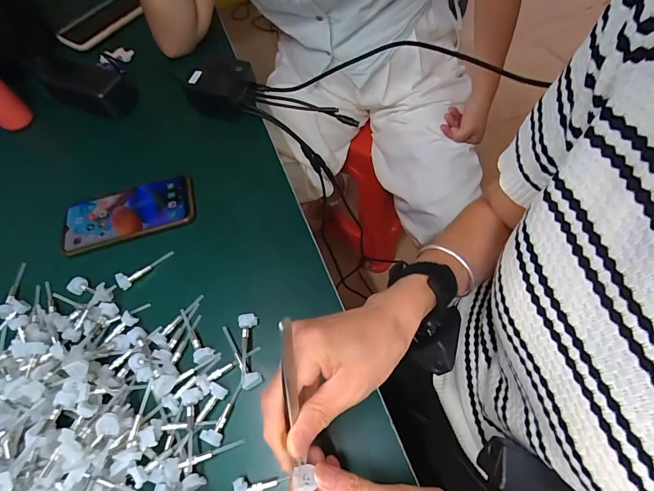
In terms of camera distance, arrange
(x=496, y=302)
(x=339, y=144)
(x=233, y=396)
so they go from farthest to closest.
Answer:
(x=339, y=144)
(x=233, y=396)
(x=496, y=302)

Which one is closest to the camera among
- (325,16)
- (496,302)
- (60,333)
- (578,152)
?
(578,152)

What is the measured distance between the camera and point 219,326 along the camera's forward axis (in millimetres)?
379

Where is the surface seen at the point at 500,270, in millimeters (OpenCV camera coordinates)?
(145, 21, 296)

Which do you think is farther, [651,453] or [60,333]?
[60,333]

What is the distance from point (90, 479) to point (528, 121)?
45.9cm

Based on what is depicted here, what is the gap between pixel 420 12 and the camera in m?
0.649

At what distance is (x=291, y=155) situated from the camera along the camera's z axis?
70.4 centimetres

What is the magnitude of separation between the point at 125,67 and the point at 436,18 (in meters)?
0.582

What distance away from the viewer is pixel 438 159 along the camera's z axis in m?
0.676

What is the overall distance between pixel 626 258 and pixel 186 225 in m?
0.416

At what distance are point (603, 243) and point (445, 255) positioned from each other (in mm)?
134

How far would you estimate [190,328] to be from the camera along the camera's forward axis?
0.370m

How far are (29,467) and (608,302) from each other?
0.445 m

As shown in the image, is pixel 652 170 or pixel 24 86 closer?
pixel 652 170

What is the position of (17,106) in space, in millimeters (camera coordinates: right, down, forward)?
(-451, -202, 515)

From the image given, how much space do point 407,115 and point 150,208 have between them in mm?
525

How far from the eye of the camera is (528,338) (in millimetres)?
261

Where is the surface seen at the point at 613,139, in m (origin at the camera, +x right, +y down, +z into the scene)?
(0.166, -0.061, 0.204)

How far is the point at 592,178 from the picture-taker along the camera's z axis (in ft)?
0.712

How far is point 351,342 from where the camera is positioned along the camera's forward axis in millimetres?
235

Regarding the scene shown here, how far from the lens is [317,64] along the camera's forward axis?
0.693 m
